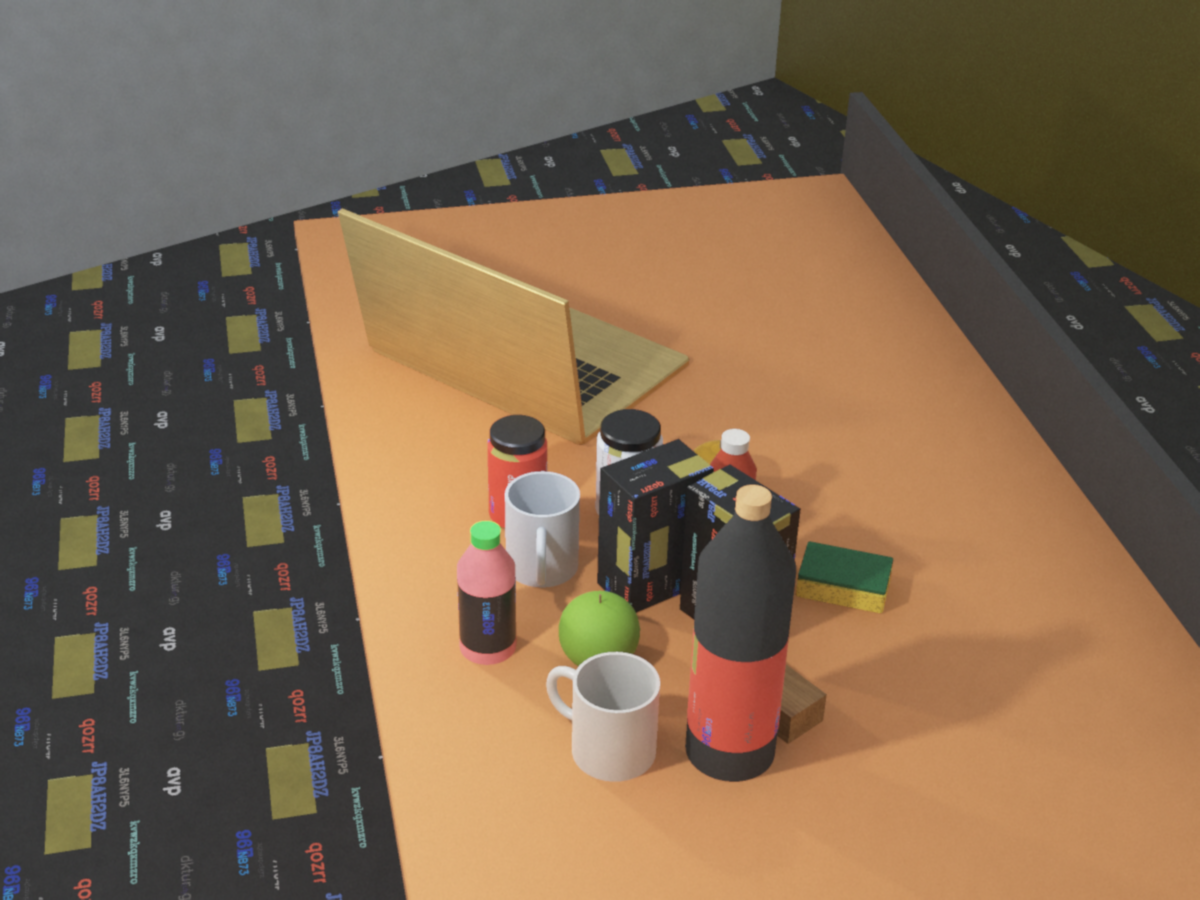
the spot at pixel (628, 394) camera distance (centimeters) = 213
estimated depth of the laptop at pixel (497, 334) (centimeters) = 201
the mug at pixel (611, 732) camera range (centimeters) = 157
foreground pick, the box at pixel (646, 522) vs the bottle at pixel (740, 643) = bottle
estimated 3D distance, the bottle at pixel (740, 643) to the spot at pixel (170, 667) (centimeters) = 171
